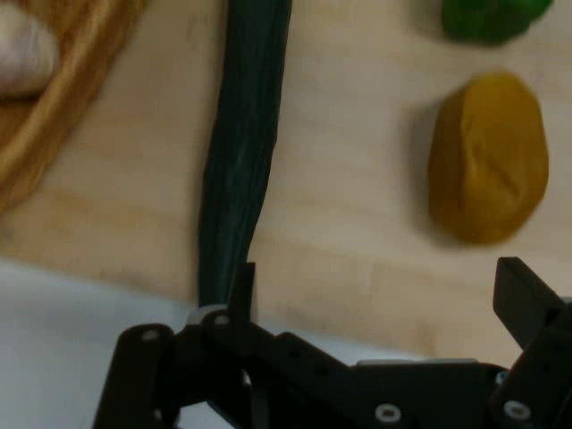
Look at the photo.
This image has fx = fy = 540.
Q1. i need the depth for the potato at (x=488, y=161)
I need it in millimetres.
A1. roughly 278 mm

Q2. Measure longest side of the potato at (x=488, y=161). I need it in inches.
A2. roughly 3.7 in

